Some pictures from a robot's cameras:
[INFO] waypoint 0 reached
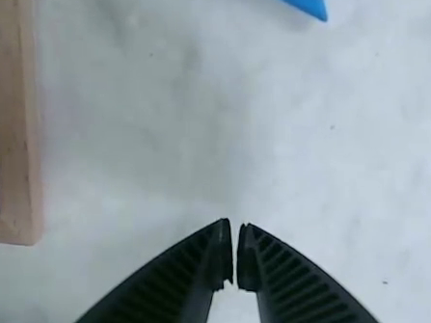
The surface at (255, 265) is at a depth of 11.0 cm.
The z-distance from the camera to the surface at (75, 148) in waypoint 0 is 13.2 cm.
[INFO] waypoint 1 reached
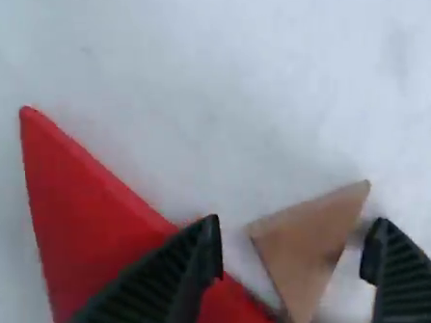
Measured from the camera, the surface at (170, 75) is 12.4 cm away.
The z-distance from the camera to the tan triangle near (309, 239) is 12.1 cm.
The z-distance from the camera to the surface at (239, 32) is 11.7 cm.
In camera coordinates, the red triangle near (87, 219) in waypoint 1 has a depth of 13.1 cm.
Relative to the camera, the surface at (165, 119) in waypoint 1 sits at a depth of 12.7 cm.
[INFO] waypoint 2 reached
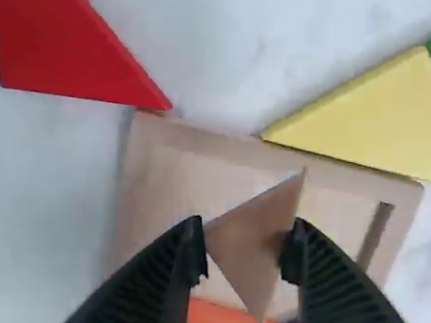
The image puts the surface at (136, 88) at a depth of 16.7 cm.
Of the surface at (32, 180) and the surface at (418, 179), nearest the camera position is the surface at (418, 179).
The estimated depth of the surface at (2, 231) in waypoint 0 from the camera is 13.3 cm.
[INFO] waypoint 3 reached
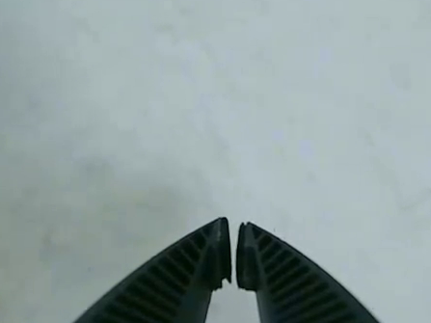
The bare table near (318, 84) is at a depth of 14.8 cm.
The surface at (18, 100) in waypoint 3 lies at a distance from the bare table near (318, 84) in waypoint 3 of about 10.7 cm.
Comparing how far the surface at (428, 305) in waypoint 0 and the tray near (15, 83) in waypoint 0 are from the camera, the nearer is the tray near (15, 83) in waypoint 0.
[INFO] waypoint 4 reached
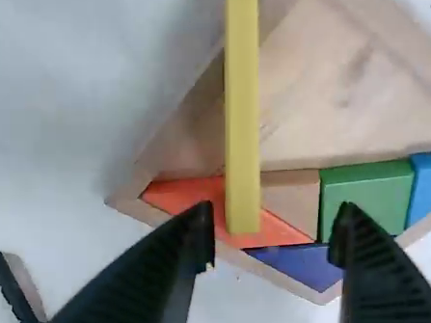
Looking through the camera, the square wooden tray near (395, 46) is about 13.4 cm away.
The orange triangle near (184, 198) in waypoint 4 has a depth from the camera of 17.2 cm.
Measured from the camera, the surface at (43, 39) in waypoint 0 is 12.1 cm away.
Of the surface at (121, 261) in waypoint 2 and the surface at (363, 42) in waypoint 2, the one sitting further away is the surface at (121, 261) in waypoint 2.
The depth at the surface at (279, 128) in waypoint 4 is 15.8 cm.
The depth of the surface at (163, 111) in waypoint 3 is 15.7 cm.
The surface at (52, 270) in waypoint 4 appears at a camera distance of 20.8 cm.
